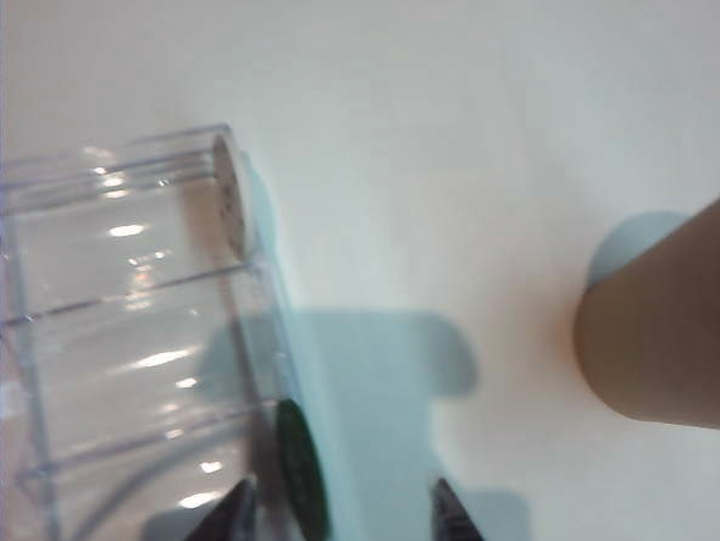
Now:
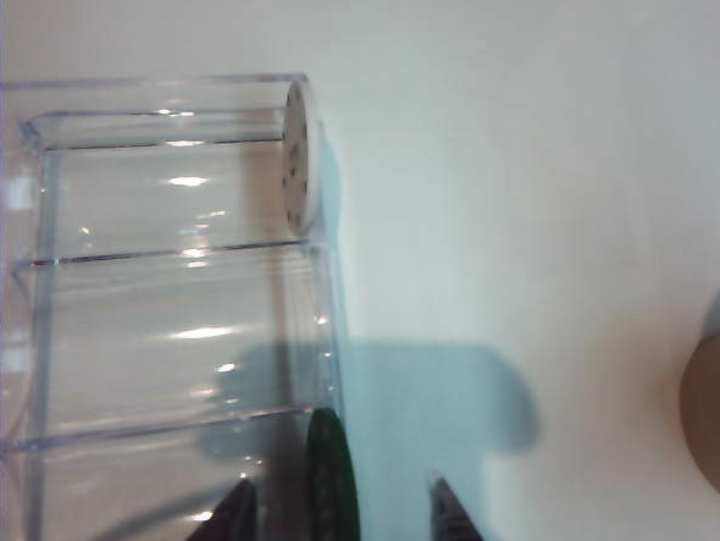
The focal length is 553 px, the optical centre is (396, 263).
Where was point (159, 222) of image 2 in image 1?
[115, 266]
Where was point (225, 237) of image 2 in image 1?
[176, 269]
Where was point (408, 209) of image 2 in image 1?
[332, 219]
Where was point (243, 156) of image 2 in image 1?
[181, 196]
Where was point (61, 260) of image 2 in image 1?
[34, 316]
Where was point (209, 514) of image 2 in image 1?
[200, 503]
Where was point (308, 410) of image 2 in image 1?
[273, 404]
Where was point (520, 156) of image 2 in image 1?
[421, 159]
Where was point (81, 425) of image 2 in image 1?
[80, 449]
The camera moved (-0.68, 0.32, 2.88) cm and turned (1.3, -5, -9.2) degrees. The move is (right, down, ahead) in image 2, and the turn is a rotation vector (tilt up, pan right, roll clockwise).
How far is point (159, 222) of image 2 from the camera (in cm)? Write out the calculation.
In image 1: (115, 266)
Lens distortion: small
Corrected for the turn = (115, 266) rotated by (-1.3, 5, 9.2) degrees = (175, 239)
Shift in y = 239 - 222 = 17 px
Pixels from centre = 239 - 263 = -24 px
Depth = (focal length * move down - pixels from centre * move ahead) / shift = (553 * 0.32 - (-24) * 2.88) / 17 = (176.96 - (-69.12)) / 17 = 246.08 / 17 = 14.5 cm
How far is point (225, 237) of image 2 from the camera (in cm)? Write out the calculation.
In image 1: (176, 269)
Lens distortion: small
Corrected for the turn = (176, 269) rotated by (-1.3, 5, 9.2) degrees = (231, 251)
Shift in y = 251 - 237 = 14 px
Pixels from centre = 251 - 263 = -12 px
Depth = (focal length * move down - pixels from centre * move ahead) / shift = (553 * 0.32 - (-12) * 2.88) / 14 = (176.96 - (-34.56)) / 14 = 211.52 / 14 = 15.1 cm
